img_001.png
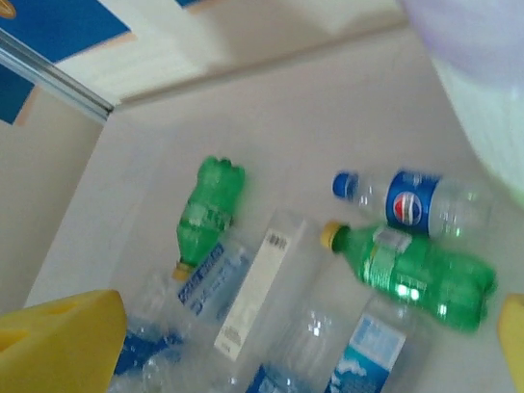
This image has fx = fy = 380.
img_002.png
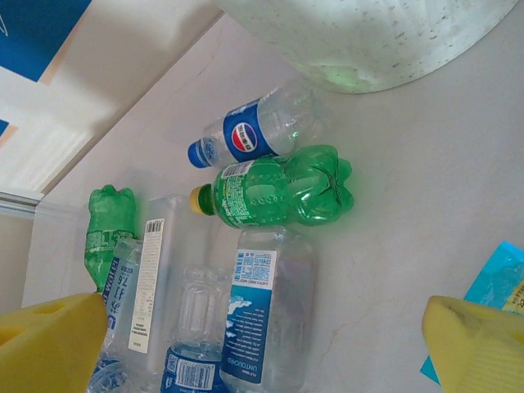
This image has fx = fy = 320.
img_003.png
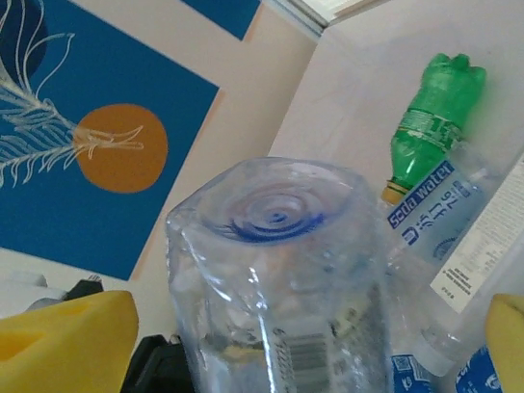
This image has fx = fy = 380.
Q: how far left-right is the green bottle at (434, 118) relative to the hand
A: right by 118 millimetres
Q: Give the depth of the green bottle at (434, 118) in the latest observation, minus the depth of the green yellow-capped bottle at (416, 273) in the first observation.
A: 58 millimetres
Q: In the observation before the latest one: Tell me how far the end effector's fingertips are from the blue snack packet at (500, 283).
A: 156 millimetres
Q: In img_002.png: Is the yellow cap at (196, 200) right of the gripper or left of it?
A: left
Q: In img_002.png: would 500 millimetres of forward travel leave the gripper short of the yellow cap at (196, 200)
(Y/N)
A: N
